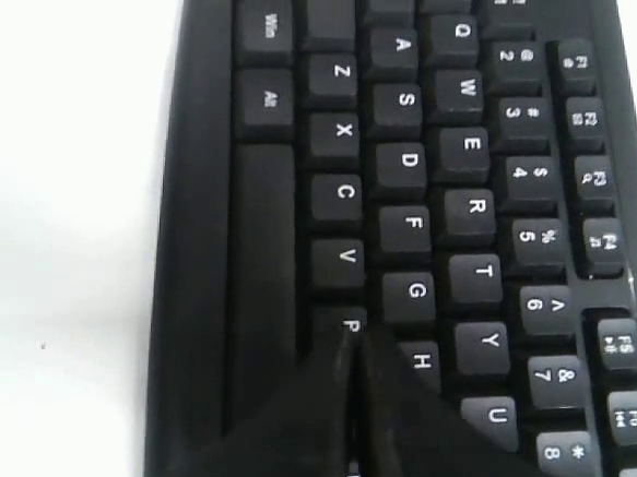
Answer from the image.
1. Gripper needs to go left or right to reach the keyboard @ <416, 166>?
right
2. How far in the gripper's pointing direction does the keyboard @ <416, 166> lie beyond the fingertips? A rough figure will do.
0.05 m
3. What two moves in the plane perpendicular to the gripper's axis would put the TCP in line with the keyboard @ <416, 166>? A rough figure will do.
0.02 m to the right; 0.04 m up
